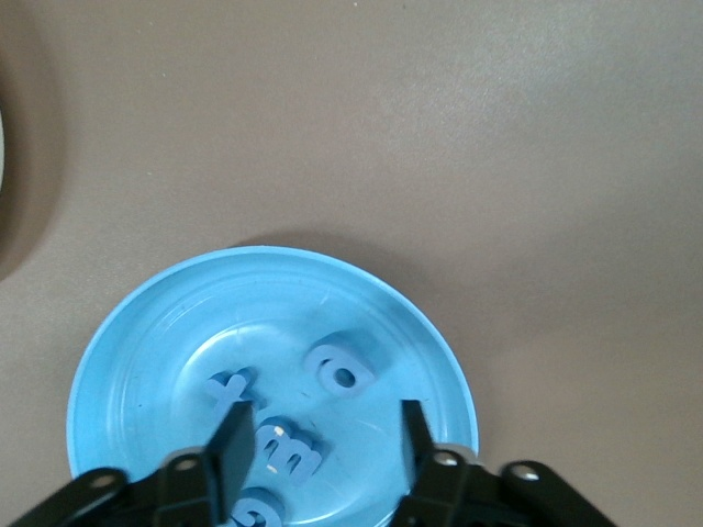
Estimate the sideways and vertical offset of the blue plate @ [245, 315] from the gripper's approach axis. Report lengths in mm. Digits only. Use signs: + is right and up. [-43, 29]
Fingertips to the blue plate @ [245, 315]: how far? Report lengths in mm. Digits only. 74
